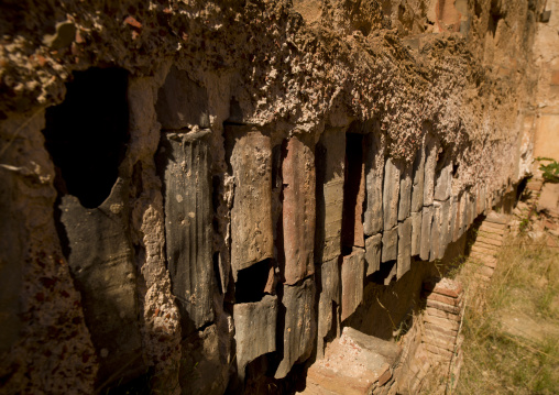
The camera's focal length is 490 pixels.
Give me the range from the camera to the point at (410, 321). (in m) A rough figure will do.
2.66 metres
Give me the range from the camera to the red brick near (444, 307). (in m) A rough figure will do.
2.62 metres
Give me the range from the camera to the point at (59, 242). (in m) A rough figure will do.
0.72 metres
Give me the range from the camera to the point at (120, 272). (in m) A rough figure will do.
0.80 metres
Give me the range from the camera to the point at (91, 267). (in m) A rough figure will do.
0.76 metres
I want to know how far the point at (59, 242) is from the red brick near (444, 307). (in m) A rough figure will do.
2.31 metres
